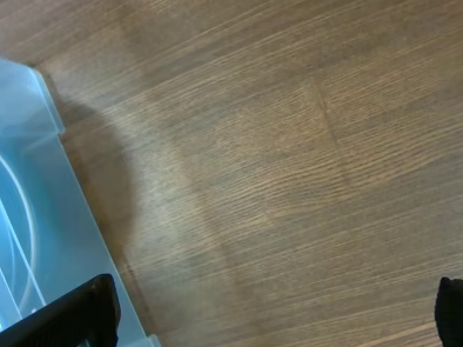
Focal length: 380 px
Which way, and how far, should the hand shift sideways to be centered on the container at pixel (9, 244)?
left: 17.9 cm
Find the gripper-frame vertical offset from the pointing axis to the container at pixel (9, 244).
down: 8.2 cm
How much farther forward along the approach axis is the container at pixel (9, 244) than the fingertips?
12.4 cm
